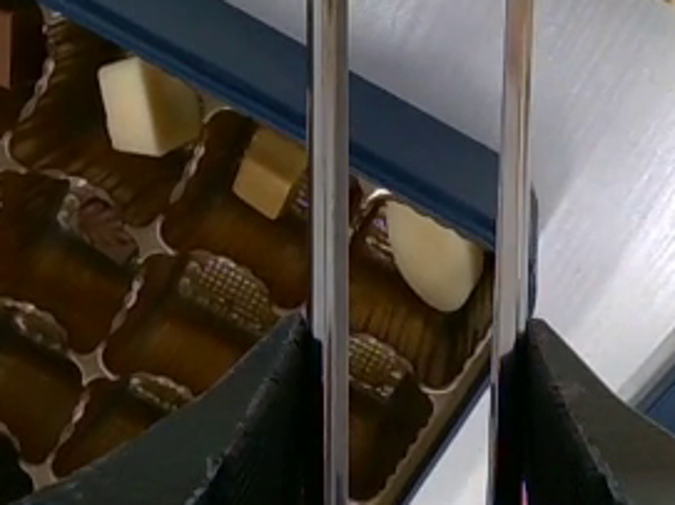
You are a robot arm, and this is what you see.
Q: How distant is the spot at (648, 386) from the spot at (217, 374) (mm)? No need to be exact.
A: 129 mm.
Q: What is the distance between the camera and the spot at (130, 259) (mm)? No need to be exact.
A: 296 mm.
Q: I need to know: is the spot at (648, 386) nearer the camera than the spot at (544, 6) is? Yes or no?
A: No.
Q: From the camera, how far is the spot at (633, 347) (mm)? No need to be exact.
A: 287 mm.
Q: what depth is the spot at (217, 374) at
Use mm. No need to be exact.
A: 289 mm.
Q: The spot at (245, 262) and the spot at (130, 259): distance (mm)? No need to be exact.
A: 52 mm.
